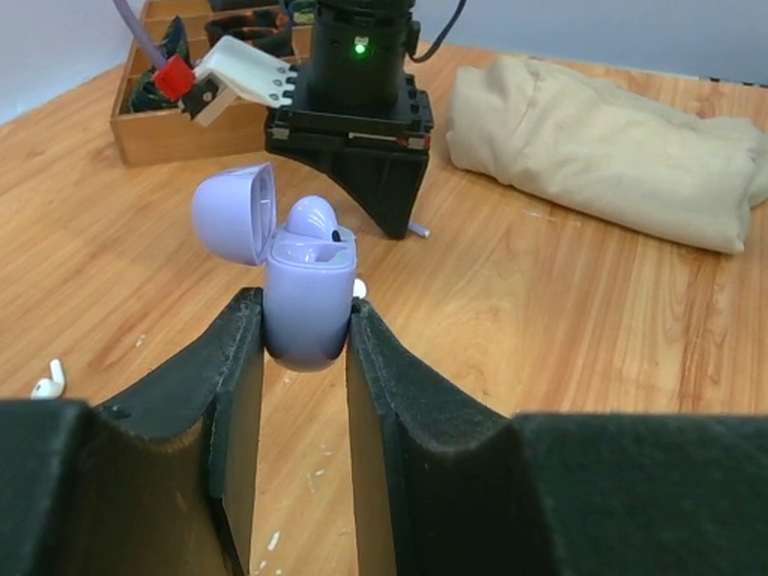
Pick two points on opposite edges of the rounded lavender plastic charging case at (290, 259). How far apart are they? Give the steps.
Real size ≈ 4.6 cm
Edge pixels: (235, 170), (344, 345)
Size in the image = √((344 − 235)² + (345 − 170)²) = 206 px
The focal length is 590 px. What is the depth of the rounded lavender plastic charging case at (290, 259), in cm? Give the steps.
Distance = focal length × real size / size in the image = 590 × 4.6 / 206 = 13.2 cm
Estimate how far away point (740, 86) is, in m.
0.56
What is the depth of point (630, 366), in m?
0.32
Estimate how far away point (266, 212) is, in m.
0.14
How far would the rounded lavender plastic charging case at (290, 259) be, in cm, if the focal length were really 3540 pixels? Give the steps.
Distance = focal length × real size / size in the image = 3540 × 4.6 / 206 = 79.0 cm
